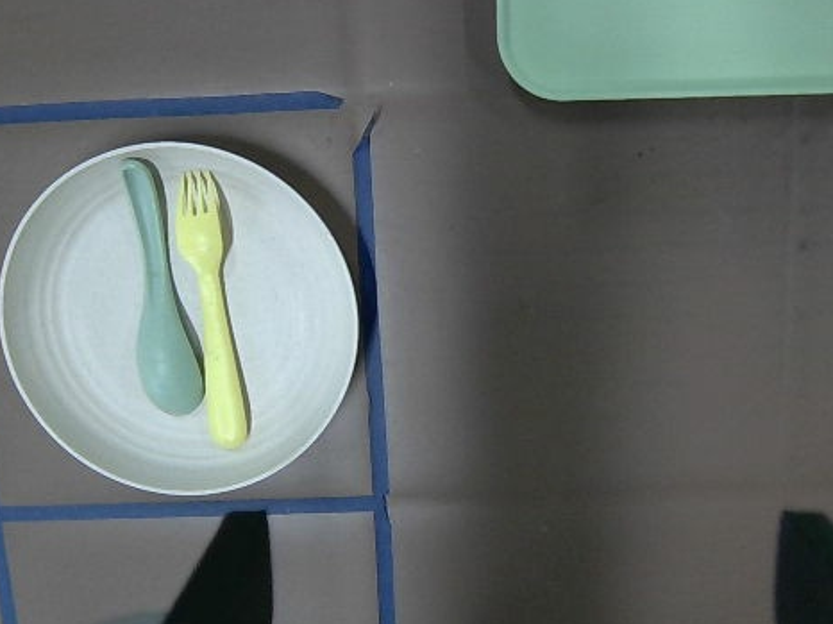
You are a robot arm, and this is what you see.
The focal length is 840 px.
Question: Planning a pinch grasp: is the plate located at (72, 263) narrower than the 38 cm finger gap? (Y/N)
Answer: Y

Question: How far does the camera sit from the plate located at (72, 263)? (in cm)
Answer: 47.8 cm

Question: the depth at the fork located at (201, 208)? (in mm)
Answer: 459 mm

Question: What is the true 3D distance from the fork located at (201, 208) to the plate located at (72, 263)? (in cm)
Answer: 8.7 cm

